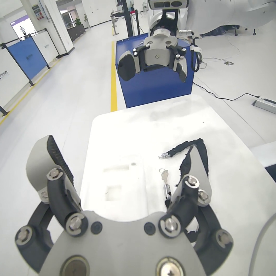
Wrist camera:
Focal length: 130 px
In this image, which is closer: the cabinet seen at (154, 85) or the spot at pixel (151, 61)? spot at pixel (151, 61)
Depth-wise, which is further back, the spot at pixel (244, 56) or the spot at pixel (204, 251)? spot at pixel (244, 56)
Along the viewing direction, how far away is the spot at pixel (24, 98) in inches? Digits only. 106.9
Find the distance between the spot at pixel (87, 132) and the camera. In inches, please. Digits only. 60.9
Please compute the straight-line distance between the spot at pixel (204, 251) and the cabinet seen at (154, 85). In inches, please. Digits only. 29.4
